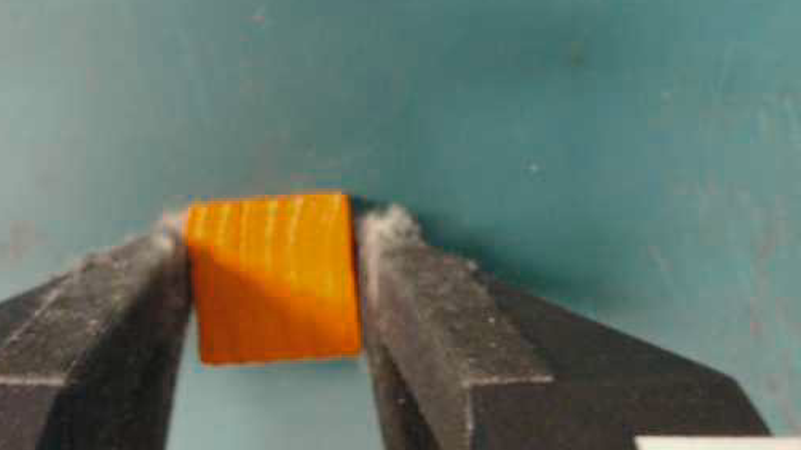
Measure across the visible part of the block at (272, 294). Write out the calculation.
True size ≈ 2.7 cm
Endpoints: (265, 196), (278, 361)
Size in the image = √((278 − 265)² + (361 − 196)²) = 166 px
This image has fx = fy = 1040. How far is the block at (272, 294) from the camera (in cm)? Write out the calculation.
Depth = focal length × true size / size in the image = 1040 × 2.7 / 166 = 16.9 cm
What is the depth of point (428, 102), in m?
0.174
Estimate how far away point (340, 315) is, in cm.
16.9
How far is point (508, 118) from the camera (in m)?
0.174
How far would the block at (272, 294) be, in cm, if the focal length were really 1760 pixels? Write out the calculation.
Depth = focal length × true size / size in the image = 1760 × 2.7 / 166 = 28.6 cm
